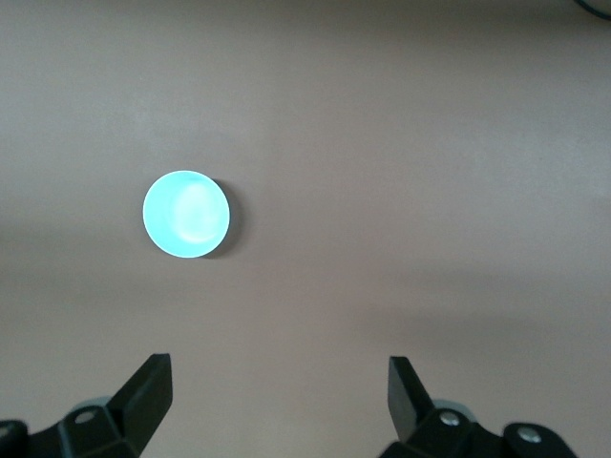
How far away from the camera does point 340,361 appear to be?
56.3 centimetres

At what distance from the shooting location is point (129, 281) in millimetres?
562

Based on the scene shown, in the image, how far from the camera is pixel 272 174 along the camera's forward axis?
535mm

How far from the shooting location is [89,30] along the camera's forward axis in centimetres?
52.1

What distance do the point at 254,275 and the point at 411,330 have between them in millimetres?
250

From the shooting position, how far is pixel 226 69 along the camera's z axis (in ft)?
1.708

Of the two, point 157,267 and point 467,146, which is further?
point 157,267

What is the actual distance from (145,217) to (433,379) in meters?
0.485

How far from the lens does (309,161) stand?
20.92 inches

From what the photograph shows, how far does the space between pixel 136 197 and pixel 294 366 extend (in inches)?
13.80

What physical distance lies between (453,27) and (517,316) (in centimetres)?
42.4

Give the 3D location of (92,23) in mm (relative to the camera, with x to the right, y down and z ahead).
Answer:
(-307, -295, 520)

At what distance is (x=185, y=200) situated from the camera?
535 mm

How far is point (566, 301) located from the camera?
1.769 ft

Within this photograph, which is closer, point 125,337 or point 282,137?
point 282,137

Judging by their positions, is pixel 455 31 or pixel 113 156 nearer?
pixel 455 31

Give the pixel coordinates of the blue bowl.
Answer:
(186,213)

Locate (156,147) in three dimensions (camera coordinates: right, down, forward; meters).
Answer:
(-0.222, -0.121, 0.537)
